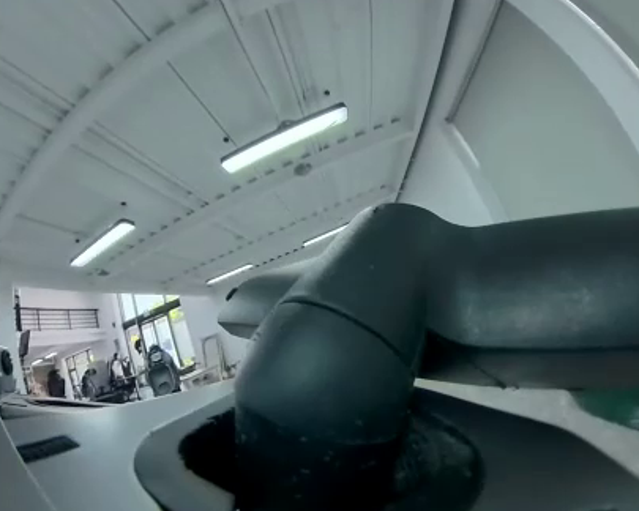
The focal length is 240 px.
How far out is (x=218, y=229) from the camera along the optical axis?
3689mm

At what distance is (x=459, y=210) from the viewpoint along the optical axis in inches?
112.21

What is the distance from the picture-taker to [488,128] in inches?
76.19

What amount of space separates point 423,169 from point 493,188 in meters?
1.27

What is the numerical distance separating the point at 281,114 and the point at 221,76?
0.57m

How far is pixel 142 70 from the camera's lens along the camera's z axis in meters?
1.00

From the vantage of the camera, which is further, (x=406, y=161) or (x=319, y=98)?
(x=406, y=161)

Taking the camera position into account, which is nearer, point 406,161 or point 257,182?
point 257,182

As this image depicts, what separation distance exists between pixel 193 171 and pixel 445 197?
3.21 m

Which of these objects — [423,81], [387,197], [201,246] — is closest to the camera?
[423,81]

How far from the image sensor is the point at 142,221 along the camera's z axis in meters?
2.66

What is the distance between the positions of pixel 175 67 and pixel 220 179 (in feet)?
4.71

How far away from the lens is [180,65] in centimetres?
124.4

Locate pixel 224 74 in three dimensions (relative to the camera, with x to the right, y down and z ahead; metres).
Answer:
(-0.700, -1.361, 1.467)

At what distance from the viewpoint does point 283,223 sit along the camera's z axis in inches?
176.18

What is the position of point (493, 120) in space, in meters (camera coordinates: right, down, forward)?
(1.662, -1.287, 1.823)

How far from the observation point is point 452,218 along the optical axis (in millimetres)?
3105

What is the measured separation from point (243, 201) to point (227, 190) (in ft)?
0.83

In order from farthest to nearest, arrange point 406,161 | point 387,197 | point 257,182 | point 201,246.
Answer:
point 387,197 → point 201,246 → point 406,161 → point 257,182

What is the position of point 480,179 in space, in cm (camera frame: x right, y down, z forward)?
(179.9, -85.5, 232.9)

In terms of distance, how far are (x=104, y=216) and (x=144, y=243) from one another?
86.0cm

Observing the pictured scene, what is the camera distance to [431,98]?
2354 mm

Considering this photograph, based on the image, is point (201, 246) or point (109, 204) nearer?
point (109, 204)
